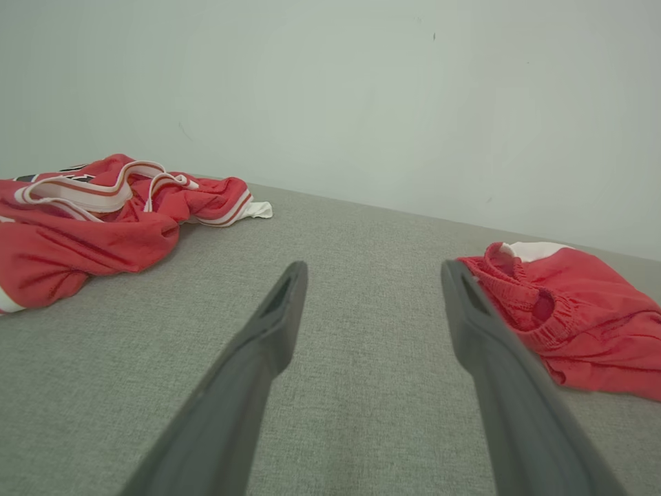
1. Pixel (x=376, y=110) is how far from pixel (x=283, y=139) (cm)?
17.4 cm
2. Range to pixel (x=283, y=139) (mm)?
624 mm
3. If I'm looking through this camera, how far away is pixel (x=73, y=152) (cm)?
67.6 cm
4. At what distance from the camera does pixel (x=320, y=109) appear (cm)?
59.5 cm
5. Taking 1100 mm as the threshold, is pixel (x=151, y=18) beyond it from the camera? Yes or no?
no
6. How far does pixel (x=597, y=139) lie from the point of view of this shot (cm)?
55.7 cm
